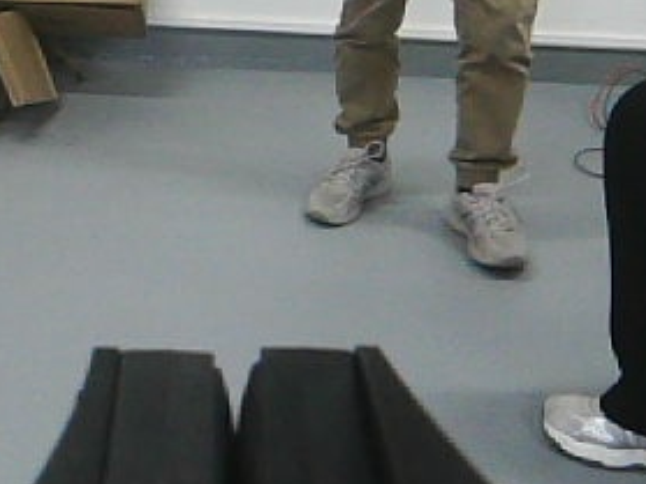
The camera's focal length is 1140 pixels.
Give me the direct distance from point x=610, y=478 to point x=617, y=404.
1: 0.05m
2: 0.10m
2
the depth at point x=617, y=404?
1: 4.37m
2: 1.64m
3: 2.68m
2
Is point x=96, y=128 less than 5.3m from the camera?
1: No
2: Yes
2
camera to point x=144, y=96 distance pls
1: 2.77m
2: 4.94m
1
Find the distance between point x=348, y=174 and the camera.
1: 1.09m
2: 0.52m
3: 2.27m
3
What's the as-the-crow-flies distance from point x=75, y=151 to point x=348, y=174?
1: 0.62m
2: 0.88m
1
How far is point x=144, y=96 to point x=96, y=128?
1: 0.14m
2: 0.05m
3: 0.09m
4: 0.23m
4
